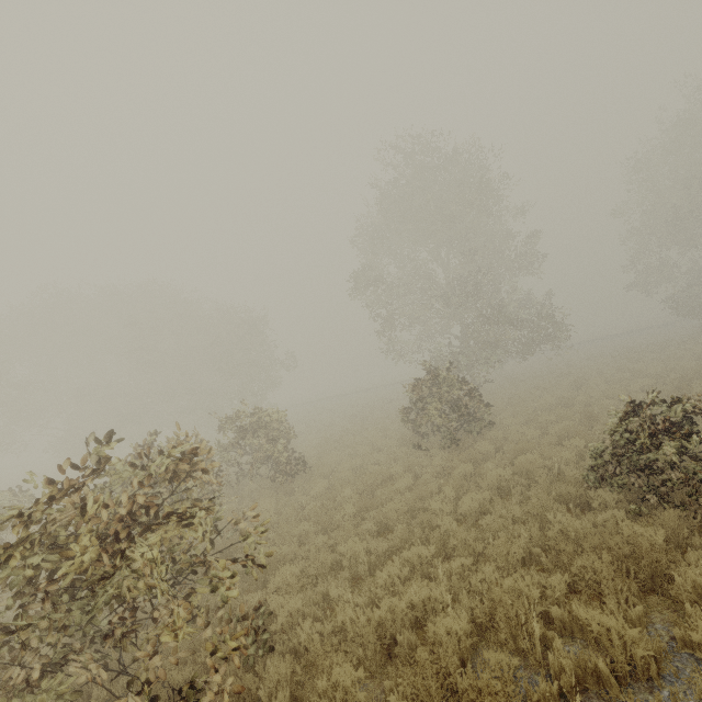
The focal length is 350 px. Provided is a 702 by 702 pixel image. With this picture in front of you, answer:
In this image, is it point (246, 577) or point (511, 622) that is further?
point (246, 577)

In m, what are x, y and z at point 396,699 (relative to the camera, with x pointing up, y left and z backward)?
(-3.89, -0.51, -3.92)

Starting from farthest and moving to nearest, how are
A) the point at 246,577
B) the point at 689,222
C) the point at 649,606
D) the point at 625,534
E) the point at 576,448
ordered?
the point at 689,222
the point at 576,448
the point at 246,577
the point at 625,534
the point at 649,606

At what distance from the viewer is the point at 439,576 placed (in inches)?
235

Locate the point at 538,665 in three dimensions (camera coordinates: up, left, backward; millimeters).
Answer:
(-3718, -2212, -4152)

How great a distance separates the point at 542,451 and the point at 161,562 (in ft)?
33.5

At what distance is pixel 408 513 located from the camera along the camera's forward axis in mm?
9094

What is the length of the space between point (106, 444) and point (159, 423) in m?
34.3

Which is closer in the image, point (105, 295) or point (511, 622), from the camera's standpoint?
point (511, 622)

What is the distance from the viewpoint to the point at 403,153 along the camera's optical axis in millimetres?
22078

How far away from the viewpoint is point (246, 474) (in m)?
14.3

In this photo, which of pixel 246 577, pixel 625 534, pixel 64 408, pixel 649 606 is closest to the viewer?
pixel 649 606

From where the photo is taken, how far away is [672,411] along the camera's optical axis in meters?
6.43

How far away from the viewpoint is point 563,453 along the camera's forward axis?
9625 mm

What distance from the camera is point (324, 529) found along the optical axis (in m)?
9.05

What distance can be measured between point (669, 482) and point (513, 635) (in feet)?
13.1

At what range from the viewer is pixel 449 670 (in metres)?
4.20

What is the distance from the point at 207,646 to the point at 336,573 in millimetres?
3242

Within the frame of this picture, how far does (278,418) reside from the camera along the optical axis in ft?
45.1

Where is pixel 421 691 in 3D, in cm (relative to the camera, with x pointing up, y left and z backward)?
(-378, -78, -389)

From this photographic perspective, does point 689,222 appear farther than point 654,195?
No

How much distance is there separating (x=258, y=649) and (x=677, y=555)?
655 centimetres
